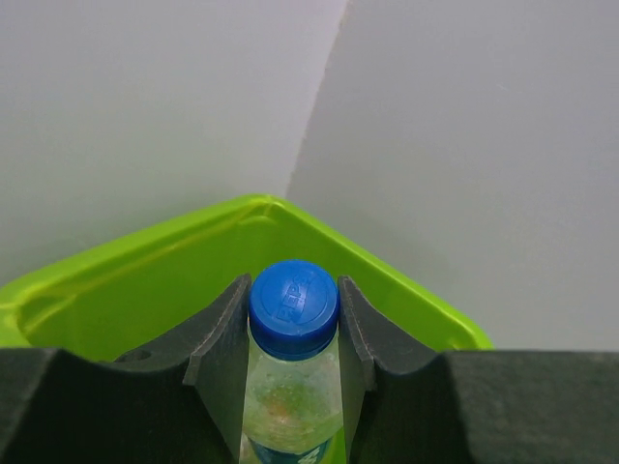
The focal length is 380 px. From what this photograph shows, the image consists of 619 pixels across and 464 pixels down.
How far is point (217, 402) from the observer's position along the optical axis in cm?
8.5

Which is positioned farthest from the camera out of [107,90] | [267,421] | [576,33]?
[576,33]

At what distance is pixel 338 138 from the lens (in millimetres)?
488

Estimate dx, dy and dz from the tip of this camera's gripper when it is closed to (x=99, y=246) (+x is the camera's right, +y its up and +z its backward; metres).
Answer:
(-0.152, 0.011, -0.131)

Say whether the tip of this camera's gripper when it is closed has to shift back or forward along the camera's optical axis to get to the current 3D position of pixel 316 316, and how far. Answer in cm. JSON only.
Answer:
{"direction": "back", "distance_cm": 3.3}

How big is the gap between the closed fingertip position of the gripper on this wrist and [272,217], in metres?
0.284

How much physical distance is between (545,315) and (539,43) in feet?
0.916

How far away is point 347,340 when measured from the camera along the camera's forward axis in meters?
0.095

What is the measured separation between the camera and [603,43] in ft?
1.049

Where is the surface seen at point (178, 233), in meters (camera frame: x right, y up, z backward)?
(-0.115, 0.003, -0.324)

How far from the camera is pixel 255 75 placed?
372mm

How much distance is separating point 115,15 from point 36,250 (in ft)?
0.594

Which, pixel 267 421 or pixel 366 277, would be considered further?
pixel 366 277

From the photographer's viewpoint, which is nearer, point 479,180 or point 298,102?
point 479,180

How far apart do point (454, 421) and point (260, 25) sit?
37.7cm

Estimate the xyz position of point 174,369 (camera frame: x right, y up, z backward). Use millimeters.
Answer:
(-22, -22, -61)

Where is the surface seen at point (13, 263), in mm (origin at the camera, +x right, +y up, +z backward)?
(-223, -20, -278)

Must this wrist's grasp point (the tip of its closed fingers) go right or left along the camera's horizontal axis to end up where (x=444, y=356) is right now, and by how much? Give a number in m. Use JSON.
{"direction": "right", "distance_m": 0.020}

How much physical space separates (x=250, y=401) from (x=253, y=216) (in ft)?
0.914

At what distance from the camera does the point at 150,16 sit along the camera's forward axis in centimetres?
25.6

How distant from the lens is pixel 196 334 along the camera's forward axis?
8.8 centimetres

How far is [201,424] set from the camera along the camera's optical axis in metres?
0.073

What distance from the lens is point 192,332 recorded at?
0.296 ft

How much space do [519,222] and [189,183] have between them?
349 millimetres

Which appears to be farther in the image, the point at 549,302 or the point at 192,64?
the point at 549,302

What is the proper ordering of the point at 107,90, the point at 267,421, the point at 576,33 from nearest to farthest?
the point at 267,421 → the point at 107,90 → the point at 576,33

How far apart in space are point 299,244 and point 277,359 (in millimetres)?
303
